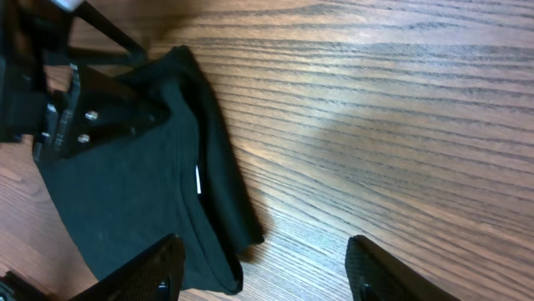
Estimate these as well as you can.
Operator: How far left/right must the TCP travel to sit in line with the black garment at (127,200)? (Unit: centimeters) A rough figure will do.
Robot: left 15
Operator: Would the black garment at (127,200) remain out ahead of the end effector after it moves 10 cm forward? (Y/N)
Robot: Y.
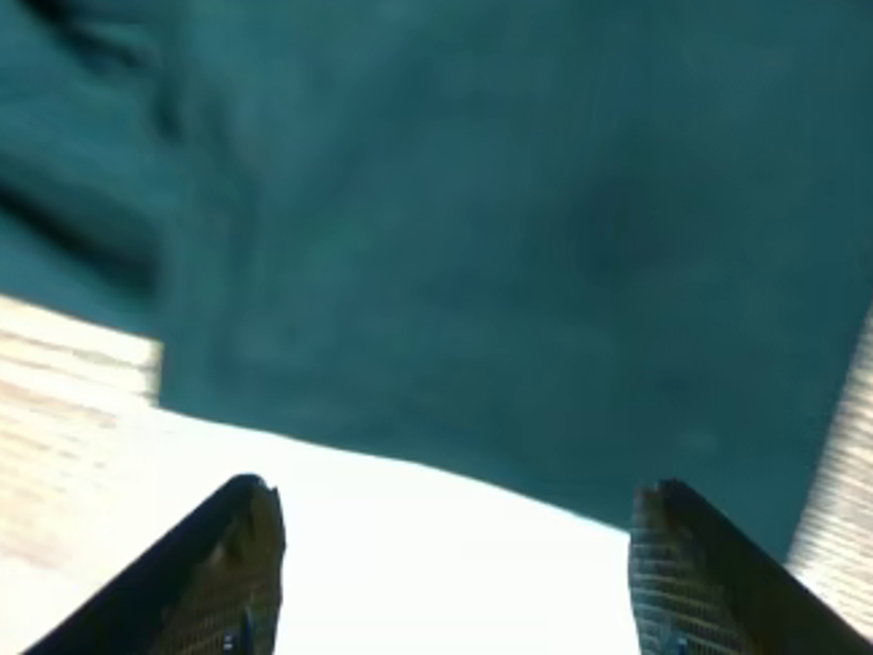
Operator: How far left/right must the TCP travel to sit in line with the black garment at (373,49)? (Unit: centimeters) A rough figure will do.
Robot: left 2
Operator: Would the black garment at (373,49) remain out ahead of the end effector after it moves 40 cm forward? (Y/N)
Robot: N.
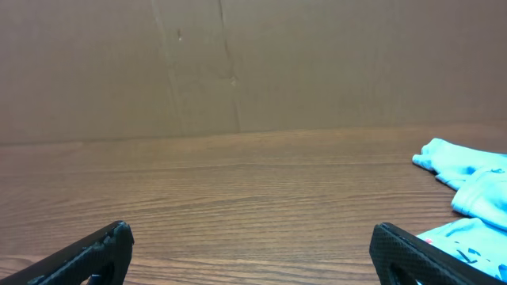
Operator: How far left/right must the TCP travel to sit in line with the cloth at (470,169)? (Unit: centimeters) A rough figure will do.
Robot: right 33
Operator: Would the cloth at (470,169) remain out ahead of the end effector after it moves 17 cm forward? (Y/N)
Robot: Y.
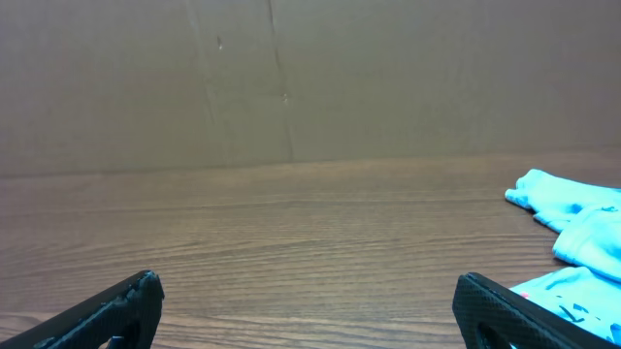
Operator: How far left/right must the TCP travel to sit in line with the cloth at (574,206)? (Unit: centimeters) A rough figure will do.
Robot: right 33
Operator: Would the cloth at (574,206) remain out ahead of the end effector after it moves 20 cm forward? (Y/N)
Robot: Y.
